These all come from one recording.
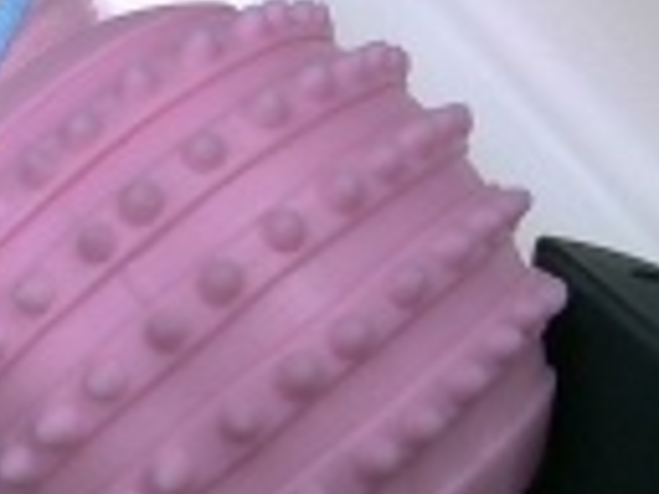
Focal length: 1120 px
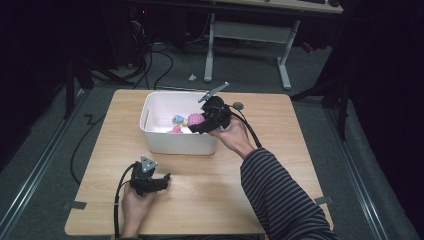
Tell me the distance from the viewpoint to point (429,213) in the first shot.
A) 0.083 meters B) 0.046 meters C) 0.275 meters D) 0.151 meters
A) 0.083 meters
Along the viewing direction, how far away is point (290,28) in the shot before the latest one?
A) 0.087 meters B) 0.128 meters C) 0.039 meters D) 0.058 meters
A) 0.087 meters
